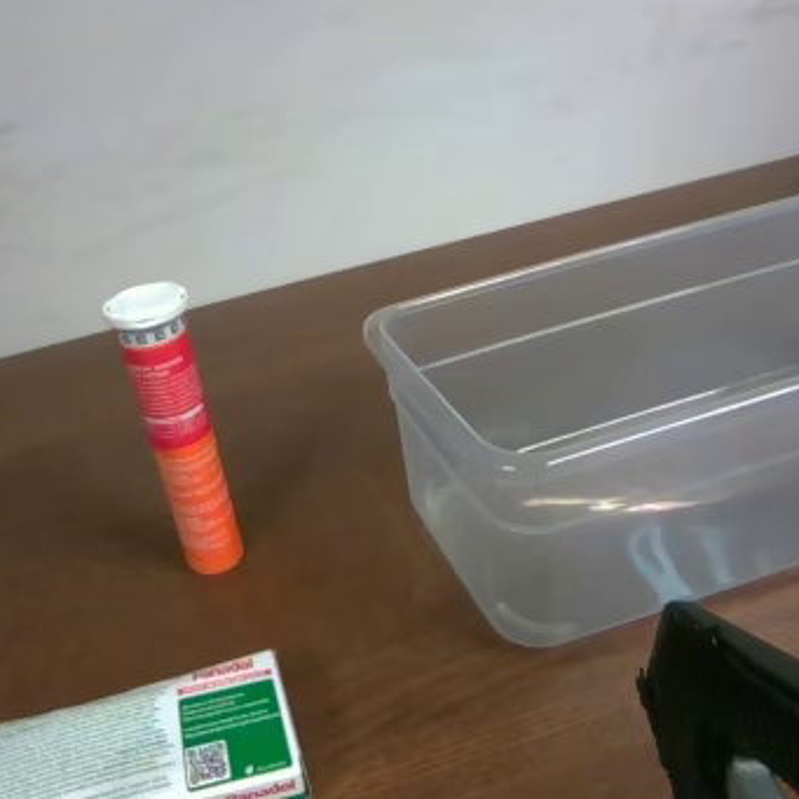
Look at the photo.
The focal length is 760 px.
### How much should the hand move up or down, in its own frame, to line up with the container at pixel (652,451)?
Down by 52 mm.

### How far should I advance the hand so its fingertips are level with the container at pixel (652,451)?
Around 133 mm.

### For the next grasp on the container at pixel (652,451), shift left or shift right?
Right.

